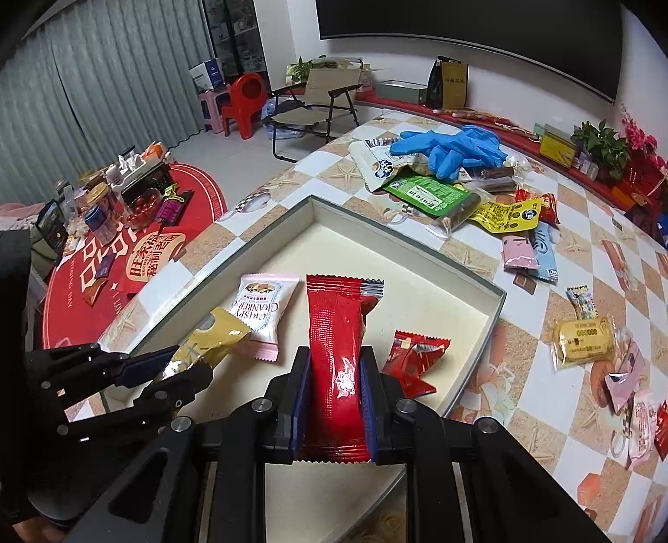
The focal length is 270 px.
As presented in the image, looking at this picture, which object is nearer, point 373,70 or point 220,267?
point 220,267

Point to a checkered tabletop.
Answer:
(585, 231)

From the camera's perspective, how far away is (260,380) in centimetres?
18.2

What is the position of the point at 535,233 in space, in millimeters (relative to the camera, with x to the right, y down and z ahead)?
(221, -46, 233)

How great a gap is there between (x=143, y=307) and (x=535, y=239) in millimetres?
428

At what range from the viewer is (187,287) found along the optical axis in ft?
0.80

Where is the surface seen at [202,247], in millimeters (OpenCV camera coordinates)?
(-147, -28, 275)

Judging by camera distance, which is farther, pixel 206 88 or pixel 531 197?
pixel 206 88

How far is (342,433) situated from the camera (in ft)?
0.28

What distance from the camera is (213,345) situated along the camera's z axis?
0.16 meters

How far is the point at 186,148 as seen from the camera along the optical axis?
6.903ft

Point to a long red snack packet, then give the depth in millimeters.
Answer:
[337,336], 110 millimeters

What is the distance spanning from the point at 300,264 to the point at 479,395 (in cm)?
19.2

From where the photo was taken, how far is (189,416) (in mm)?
164

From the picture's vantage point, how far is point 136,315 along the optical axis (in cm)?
22.7

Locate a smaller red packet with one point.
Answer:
(409, 358)

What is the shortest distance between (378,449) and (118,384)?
0.15 meters

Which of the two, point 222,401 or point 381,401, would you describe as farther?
point 222,401

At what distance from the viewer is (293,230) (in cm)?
26.9

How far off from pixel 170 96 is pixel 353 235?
2.89 m

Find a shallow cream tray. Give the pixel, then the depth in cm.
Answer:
(496, 312), 16.5 cm
